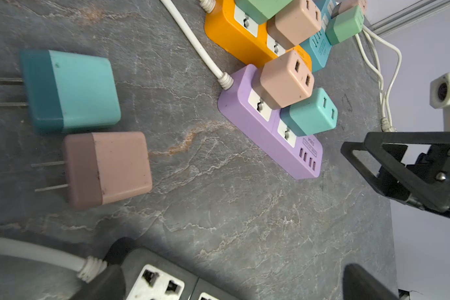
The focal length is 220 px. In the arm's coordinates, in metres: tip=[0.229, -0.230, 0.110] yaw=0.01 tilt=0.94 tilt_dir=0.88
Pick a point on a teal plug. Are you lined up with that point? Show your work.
Teal plug: pixel (310, 117)
Going straight down, the gripper lands at: (156, 252)
Gap right in the picture ≈ 0.141 m
Gap up in the picture ≈ 0.109 m
Picture right, in the arm's axes = (cos(yaw), sin(yaw)) = (cos(0.01), sin(0.01)) = (1.000, 0.010)
Picture up, in the arm's axes = (-sin(yaw), cos(yaw)) = (-0.010, 1.000)
Move = gap right × picture right + gap up × picture up = 0.141 × (1.000, 0.010) + 0.109 × (-0.010, 1.000) = (0.140, 0.110) m
New position = tip + move = (0.229, -0.230) + (0.140, 0.110) = (0.369, -0.120) m
Distance to move = √(0.140² + 0.110²) = 0.178 m
Lined up (within 0.02 m)? 0.178 ≥ 0.02, so no
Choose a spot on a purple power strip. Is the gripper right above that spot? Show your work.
Purple power strip: pixel (300, 158)
Going straight down, the gripper lands at: (156, 252)
Gap right in the picture ≈ 0.170 m
Gap up in the picture ≈ 0.076 m
Picture right, in the arm's axes = (cos(yaw), sin(yaw)) = (cos(0.01), sin(0.01)) = (1.000, 0.010)
Picture up, in the arm's axes = (-sin(yaw), cos(yaw)) = (-0.010, 1.000)
Move = gap right × picture right + gap up × picture up = 0.170 × (1.000, 0.010) + 0.076 × (-0.010, 1.000) = (0.169, 0.078) m
New position = tip + move = (0.229, -0.230) + (0.169, 0.078) = (0.398, -0.152) m
Distance to move = √(0.169² + 0.078²) = 0.186 m
Lined up (within 0.02 m)? 0.186 ≥ 0.02, so no
